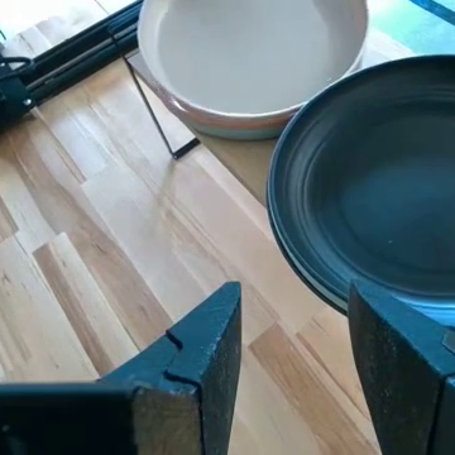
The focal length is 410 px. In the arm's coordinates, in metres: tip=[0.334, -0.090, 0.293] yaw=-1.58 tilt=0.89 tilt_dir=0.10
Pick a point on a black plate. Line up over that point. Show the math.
Black plate: pixel (453, 190)
Where the gripper would land: (318, 415)
Gap right in the image ~ 0.094 m
Gap up in the image ~ 0.109 m
Image right, in the arm's axes = (cos(yaw), sin(yaw)) = (cos(-1.58), sin(-1.58)) = (-0.009, -1.000)
Image up, in the arm's axes = (-sin(yaw), cos(yaw)) = (1.000, -0.009)
Move = gap right * image right + gap up * image up = 0.094 * (-0.009, -1.000) + 0.109 * (1.000, -0.009) = (0.108, -0.095) m
Goal = tip + move = (0.334, -0.090) + (0.108, -0.095) = (0.442, -0.185) m
Distance to move = sqrt(0.108**2 + (-0.095)**2) = 0.144 m
Lined up already (within 0.02 m)? 0.144 >= 0.02, so no
